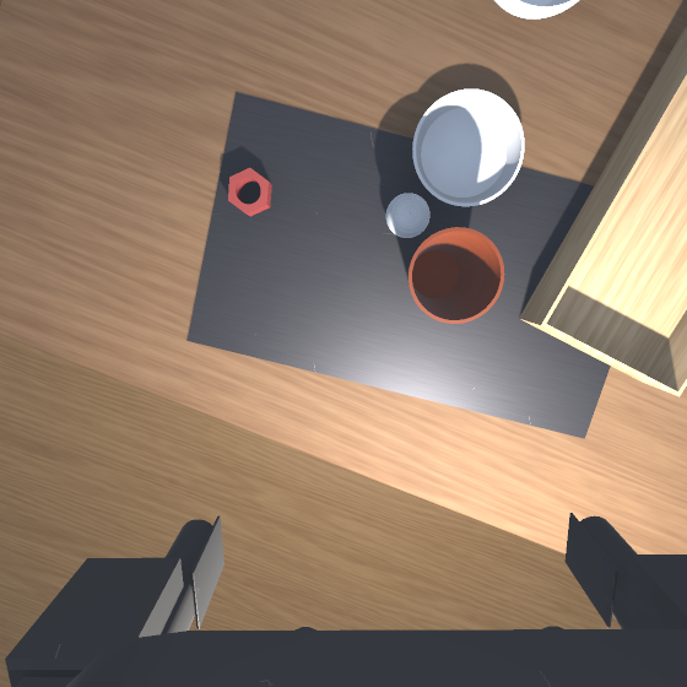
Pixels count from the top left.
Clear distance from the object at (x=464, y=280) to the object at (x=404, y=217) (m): 0.013 m
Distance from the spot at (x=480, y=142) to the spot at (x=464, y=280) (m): 0.137 m
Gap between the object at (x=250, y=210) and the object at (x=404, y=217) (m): 0.118 m
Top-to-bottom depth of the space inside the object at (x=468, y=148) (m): 0.018 m
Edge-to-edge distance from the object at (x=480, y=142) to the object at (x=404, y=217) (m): 0.010 m
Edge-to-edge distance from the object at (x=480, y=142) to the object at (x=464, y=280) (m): 0.038 m
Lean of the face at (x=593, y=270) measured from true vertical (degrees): 90 deg
